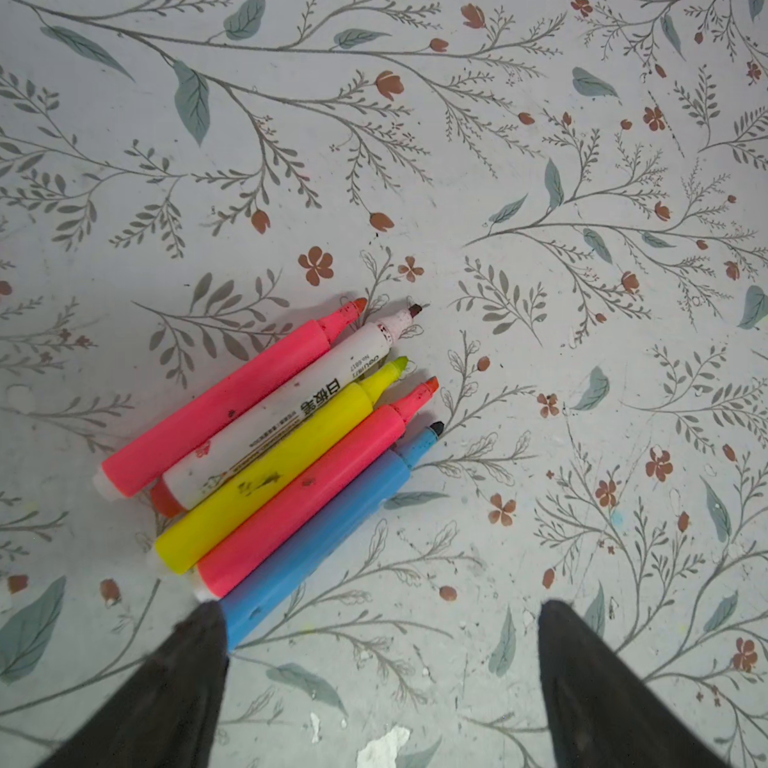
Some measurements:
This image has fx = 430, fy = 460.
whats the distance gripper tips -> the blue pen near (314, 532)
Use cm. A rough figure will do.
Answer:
8
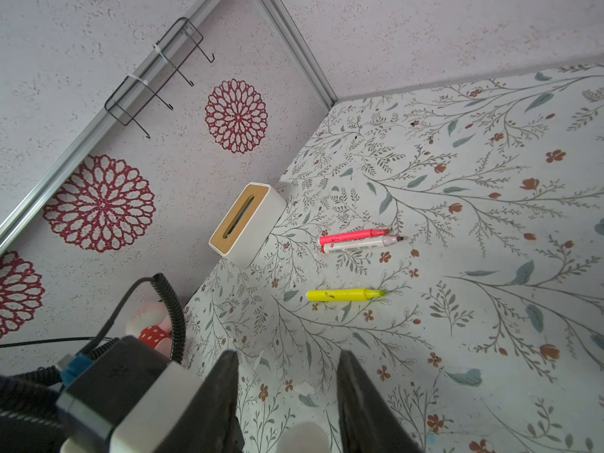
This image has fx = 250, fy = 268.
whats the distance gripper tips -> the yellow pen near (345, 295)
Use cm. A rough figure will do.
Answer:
27
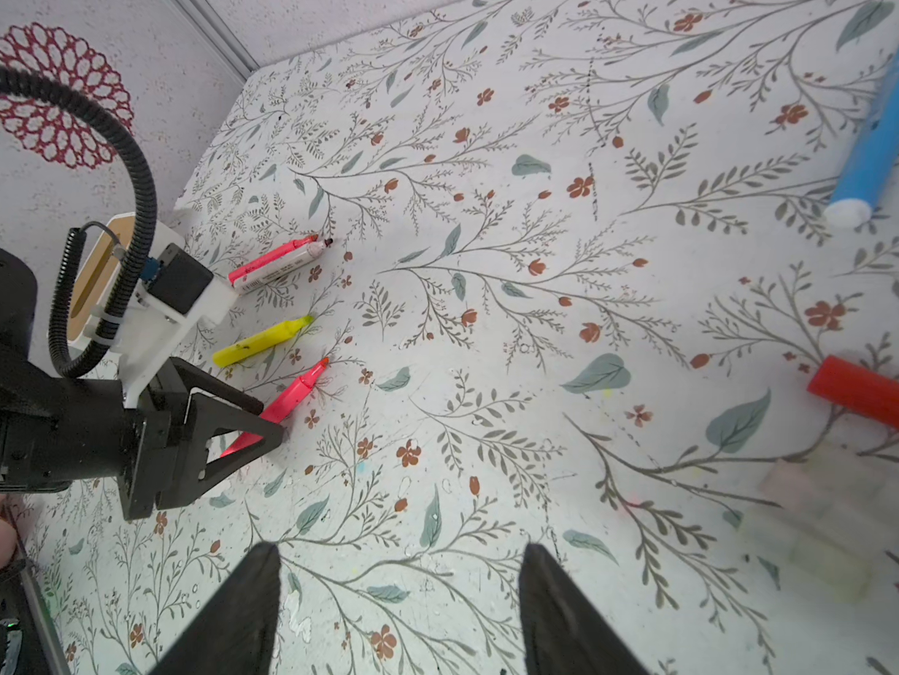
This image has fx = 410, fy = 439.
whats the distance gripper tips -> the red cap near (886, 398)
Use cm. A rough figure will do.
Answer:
20
